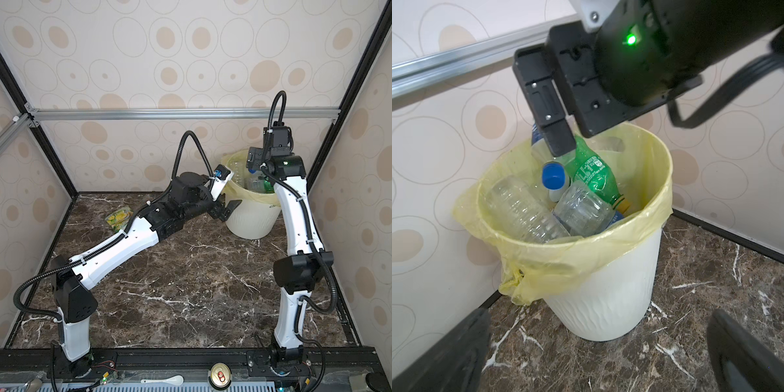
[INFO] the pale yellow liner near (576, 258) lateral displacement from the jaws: left: 2.0 centimeters
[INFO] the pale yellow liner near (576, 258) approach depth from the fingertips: 10.4 centimeters
